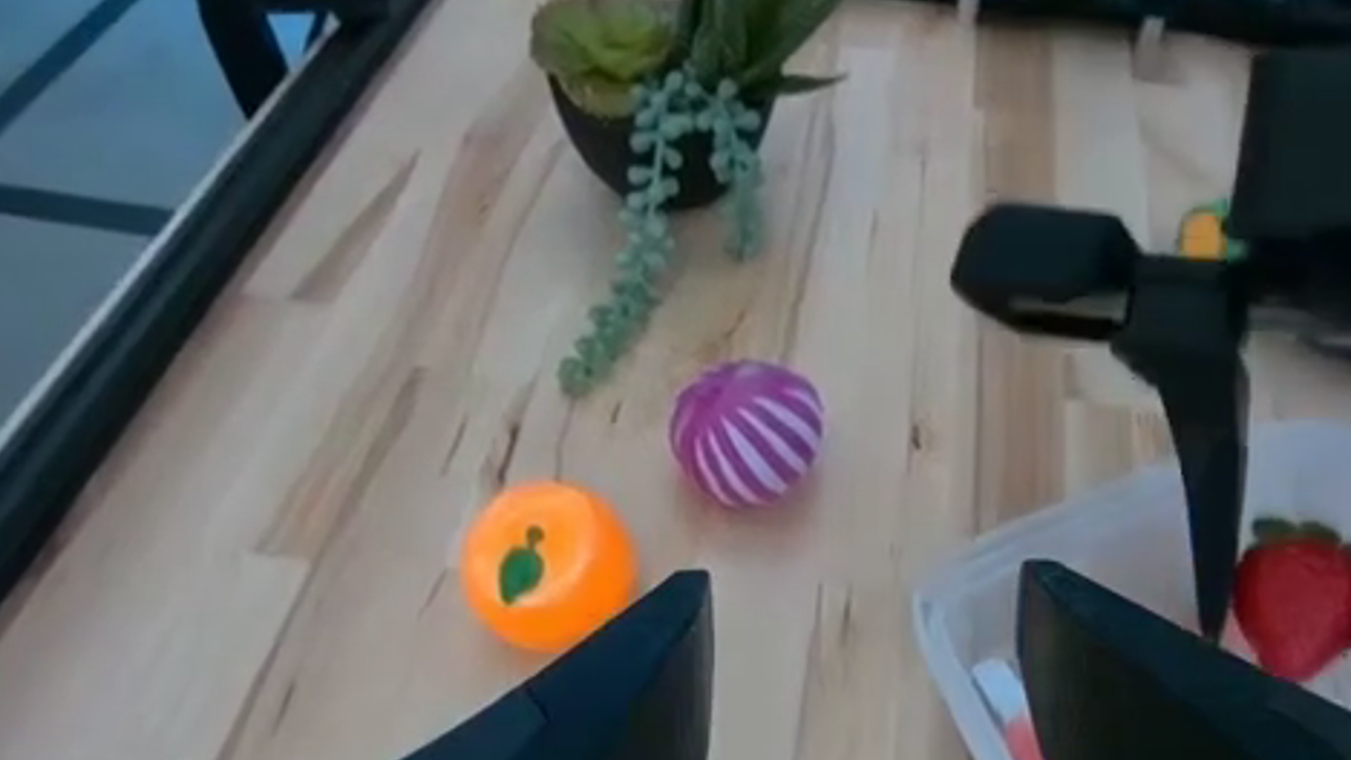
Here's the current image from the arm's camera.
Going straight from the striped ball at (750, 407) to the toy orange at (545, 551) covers 8.3 centimeters.
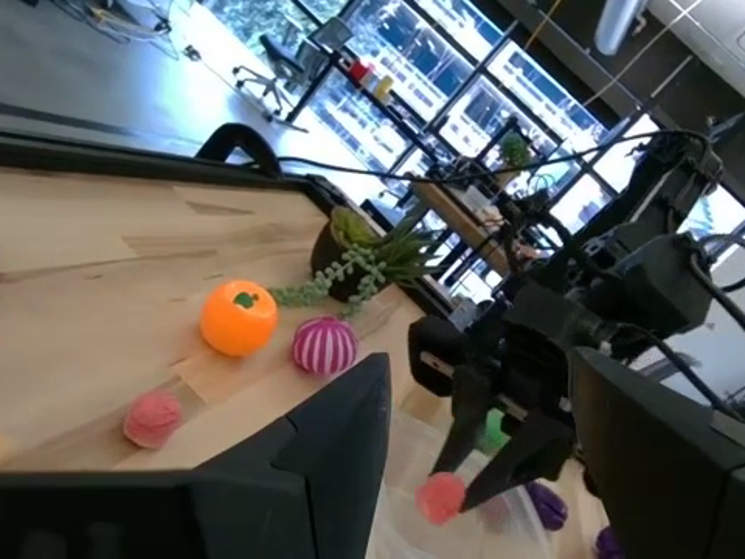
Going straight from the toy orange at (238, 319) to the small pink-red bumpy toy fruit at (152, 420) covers 9.9 centimeters.
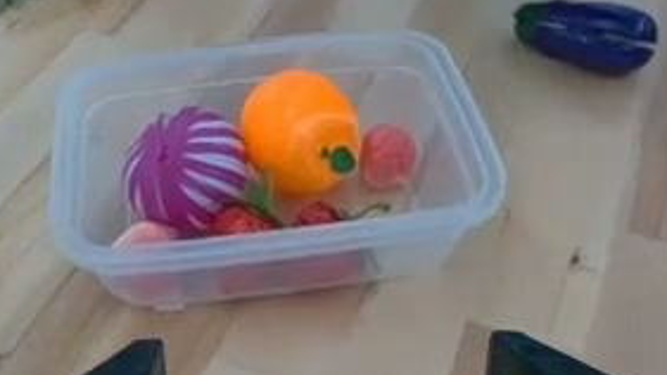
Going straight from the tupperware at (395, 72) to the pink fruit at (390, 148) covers 3.6 centimeters.
